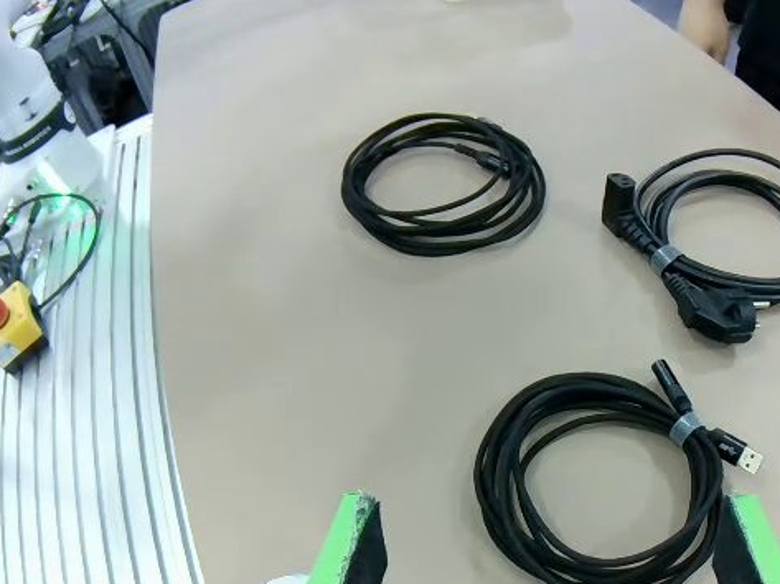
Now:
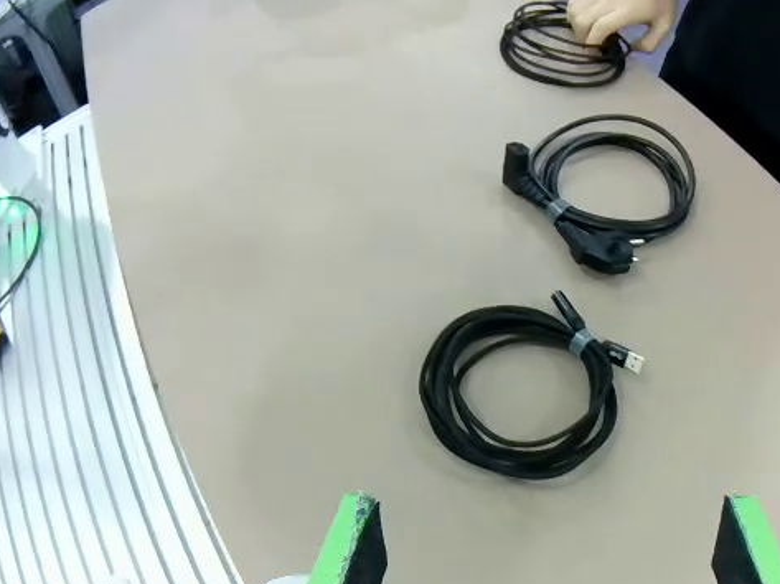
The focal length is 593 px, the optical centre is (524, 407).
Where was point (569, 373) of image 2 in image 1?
[667, 469]
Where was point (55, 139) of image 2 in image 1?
[127, 140]
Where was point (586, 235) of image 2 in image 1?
[699, 291]
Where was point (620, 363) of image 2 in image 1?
[733, 460]
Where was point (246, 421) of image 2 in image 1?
[261, 484]
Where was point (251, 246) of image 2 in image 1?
[297, 273]
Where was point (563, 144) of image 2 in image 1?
[675, 181]
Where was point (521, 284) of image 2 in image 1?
[616, 347]
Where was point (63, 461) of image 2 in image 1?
[84, 484]
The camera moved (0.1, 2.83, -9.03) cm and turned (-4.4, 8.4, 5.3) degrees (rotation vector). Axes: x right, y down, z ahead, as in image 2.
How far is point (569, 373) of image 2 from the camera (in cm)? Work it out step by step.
In image 1: (667, 469)
Lens distortion: small
Without the rotation = (667, 469) rotated by (4.4, -8.4, -5.3) degrees = (580, 413)
Disparity in y = 413 - 373 = 40 px
Pixels from centre = 413 - 407 = 6 px
Depth = (focal length * move down - pixels from centre * move ahead) / disparity = (593 * 2.83 - 6 * (-9.03)) / 40 = (1678.19 - (-54.18)) / 40 = 1732.37 / 40 = 43.3 cm
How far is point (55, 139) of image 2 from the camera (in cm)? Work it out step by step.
In image 1: (127, 140)
Lens distortion: too large to triangulate
Depth by eye ≈ 69.8 cm
